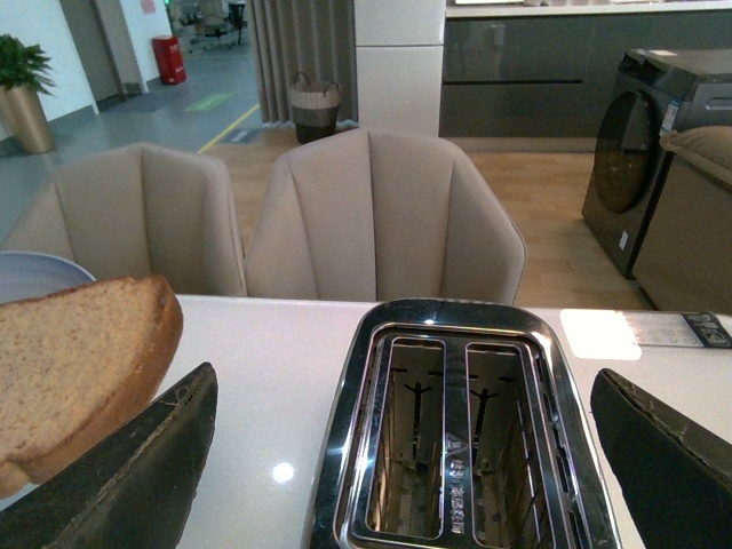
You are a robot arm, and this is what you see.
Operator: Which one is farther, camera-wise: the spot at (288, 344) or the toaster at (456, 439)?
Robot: The spot at (288, 344).
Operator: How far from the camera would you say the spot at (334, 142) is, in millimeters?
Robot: 851 mm.
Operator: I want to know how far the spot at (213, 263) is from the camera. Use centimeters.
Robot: 77.1 cm.
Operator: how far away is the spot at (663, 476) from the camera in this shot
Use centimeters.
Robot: 7.9 cm.
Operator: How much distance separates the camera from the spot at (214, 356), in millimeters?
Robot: 617 mm.
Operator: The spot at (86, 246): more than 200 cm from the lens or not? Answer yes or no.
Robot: No.
